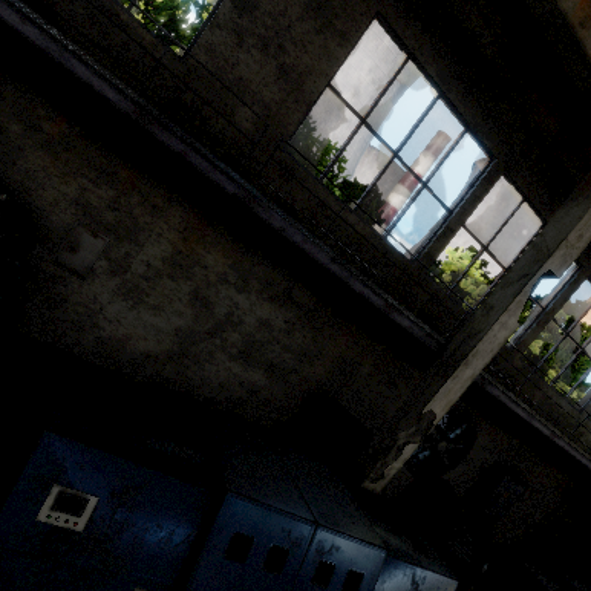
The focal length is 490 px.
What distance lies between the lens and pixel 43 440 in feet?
10.5

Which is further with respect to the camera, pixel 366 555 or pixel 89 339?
pixel 89 339

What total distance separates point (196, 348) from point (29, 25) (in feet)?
18.6

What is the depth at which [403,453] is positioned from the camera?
25.8 feet

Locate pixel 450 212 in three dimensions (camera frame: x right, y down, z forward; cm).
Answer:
(315, -163, 1036)

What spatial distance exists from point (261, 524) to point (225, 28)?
22.9ft

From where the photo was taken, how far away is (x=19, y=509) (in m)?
3.09

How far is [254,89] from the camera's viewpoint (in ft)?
26.7

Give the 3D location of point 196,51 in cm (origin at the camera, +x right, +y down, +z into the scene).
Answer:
(-149, -356, 765)

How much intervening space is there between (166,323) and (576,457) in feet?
30.6

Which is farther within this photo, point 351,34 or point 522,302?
point 351,34

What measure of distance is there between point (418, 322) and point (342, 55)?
4.52 metres

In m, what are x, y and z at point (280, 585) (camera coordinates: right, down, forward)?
(-0.14, 2.61, 4.12)

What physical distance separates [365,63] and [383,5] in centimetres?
7616

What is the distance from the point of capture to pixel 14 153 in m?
7.18

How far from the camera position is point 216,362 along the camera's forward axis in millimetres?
9456

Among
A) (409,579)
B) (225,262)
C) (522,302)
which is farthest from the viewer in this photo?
(225,262)

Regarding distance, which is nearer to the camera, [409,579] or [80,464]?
[80,464]

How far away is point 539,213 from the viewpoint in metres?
11.2

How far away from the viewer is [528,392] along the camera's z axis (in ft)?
43.2

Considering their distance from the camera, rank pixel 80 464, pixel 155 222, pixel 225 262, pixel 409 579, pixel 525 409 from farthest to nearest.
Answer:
pixel 525 409 > pixel 225 262 > pixel 155 222 > pixel 409 579 > pixel 80 464

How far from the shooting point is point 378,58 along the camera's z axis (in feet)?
257

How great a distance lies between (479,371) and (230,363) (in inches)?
180
